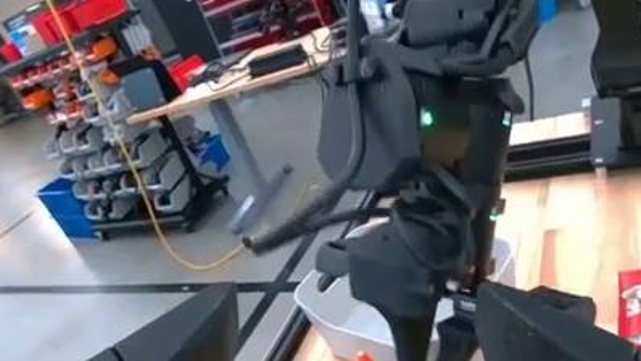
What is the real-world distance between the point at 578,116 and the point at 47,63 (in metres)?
2.95

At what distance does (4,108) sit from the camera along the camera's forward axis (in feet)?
17.81

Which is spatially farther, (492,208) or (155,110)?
(155,110)

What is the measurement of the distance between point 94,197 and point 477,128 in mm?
3413

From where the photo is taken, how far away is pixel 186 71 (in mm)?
2767

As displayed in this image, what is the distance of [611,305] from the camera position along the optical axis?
475 mm

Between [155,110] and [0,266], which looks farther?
[0,266]

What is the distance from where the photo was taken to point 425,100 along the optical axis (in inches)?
10.26

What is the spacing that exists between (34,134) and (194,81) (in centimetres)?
382.0

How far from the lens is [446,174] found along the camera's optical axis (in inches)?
11.08

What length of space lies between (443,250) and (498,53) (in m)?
0.11

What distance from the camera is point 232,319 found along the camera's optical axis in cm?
10.0

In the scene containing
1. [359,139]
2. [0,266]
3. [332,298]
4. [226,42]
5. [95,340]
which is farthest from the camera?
[226,42]

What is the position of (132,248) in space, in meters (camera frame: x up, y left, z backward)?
(-0.432, 1.183, -3.239)

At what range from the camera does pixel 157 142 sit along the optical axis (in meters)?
3.09

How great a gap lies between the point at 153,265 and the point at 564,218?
2.66 metres

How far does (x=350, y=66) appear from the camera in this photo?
27.2 cm

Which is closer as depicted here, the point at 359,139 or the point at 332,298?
the point at 359,139

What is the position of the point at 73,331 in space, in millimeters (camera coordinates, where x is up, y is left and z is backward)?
(-767, 1262, -2578)

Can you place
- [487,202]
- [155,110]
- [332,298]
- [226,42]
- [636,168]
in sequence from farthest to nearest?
[226,42] → [155,110] → [636,168] → [332,298] → [487,202]

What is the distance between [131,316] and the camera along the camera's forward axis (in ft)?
8.22

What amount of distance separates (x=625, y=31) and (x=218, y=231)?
265.3 centimetres

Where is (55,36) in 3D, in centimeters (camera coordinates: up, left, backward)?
(75.4, 139.1, -275.9)
